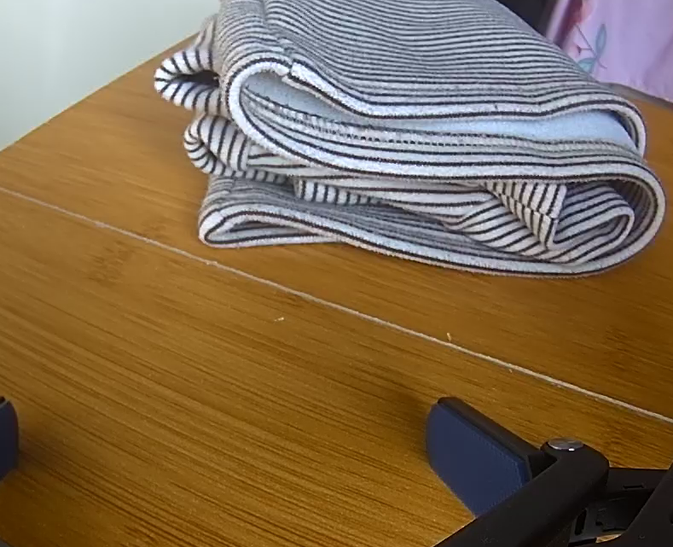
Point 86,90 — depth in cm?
Roughly 63.3 centimetres.
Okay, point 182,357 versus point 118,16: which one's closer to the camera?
Point 182,357.
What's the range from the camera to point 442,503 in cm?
Roughly 14.7 centimetres.
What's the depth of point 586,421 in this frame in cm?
Roughly 17.1 centimetres.
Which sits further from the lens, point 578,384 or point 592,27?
Point 592,27.
